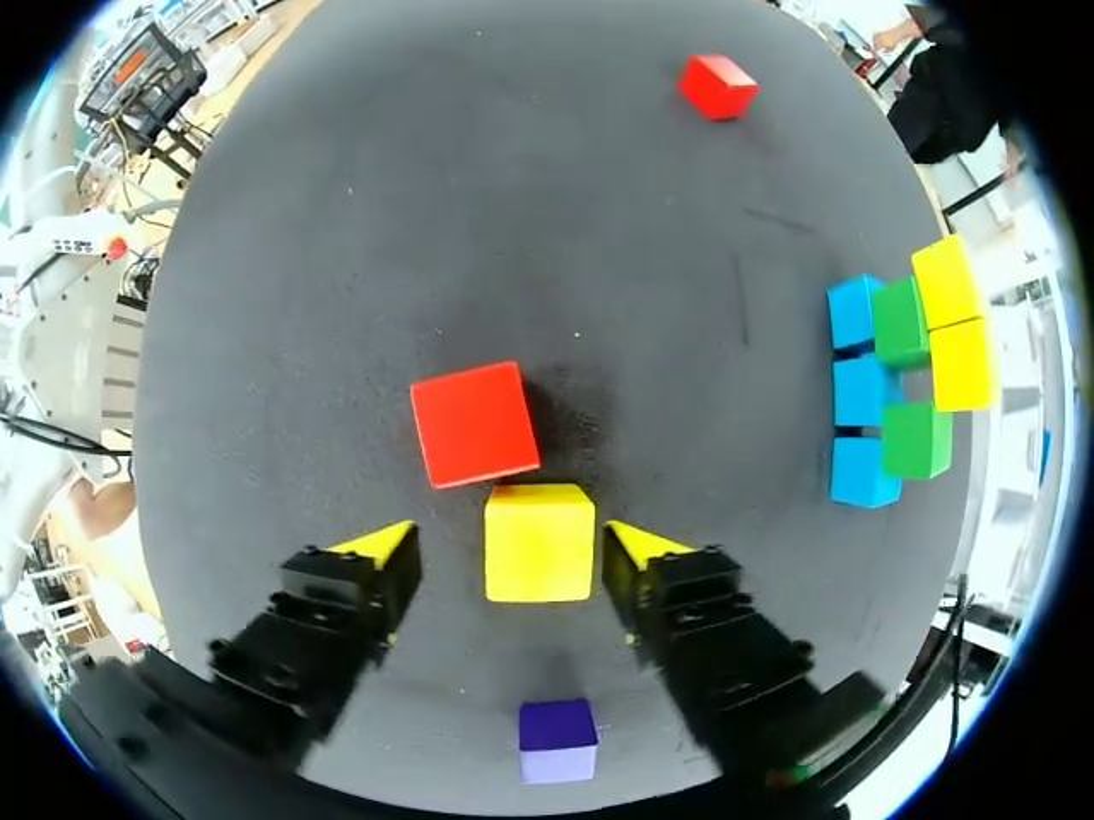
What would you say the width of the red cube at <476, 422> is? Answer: 0.030 metres wide.
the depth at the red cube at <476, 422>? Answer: Around 0.093 metres.
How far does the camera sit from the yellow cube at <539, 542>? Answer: Looks like 0.090 metres.
